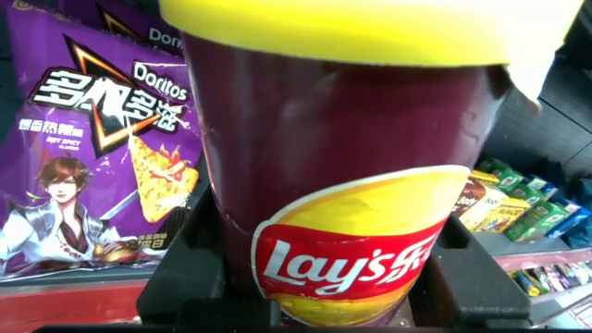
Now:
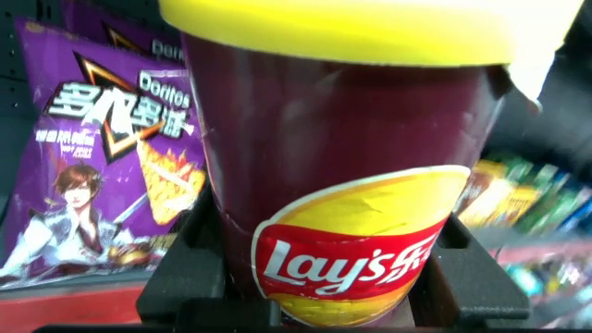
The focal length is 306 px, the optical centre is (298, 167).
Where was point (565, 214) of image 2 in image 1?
[554, 223]
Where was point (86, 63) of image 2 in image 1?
[77, 48]
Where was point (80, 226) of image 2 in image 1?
[63, 222]
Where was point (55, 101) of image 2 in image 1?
[42, 88]
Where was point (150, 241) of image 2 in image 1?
[138, 239]
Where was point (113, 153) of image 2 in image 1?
[102, 146]
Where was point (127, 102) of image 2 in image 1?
[120, 93]
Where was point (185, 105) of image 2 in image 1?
[181, 97]
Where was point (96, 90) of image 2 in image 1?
[87, 78]
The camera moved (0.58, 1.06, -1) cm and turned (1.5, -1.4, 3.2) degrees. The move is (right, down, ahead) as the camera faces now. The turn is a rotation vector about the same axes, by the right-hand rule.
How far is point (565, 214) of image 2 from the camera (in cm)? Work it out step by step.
In image 1: (554, 223)
Lens distortion: small
Without the rotation = (554, 223) rotated by (-1.5, 1.4, -3.2) degrees = (571, 218)
Disparity in x = 571 - 565 = 6 px, too small to triangulate
Depth by eye ≈ 75.5 cm
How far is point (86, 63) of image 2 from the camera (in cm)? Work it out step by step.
In image 1: (77, 48)
Lens distortion: small
Without the rotation = (77, 48) rotated by (-1.5, 1.4, -3.2) degrees = (84, 71)
Disparity in y = 71 - 63 = 8 px, too small to triangulate
Depth by eye ≈ 26.3 cm
